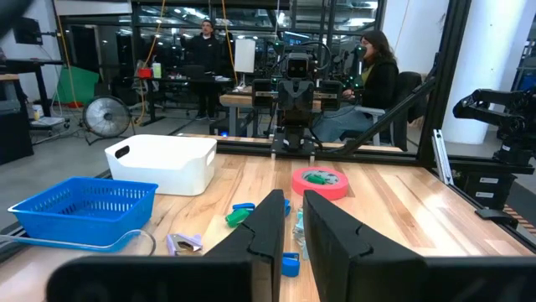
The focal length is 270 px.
How far must you still advance to be level with the white bin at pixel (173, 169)?
Answer: 36.3 cm
Tell me how far the end effector's fingertips are from the red-pink roll.
Answer: 44.1 cm
What side-to-side motion aligns the claw with the white bin?
Answer: Left: 18.9 cm
